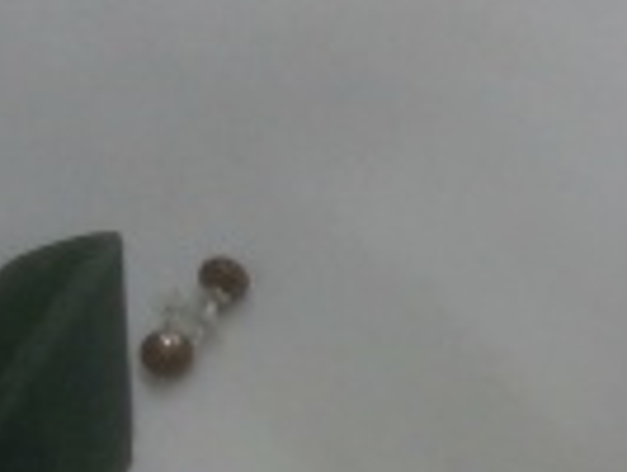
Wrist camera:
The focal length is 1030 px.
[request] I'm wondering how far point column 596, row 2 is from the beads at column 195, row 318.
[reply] About 13.8 centimeters.
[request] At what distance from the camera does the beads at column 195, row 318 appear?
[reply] Estimated at 22.9 centimeters.
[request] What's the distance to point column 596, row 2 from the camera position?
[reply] 27.3 centimeters.
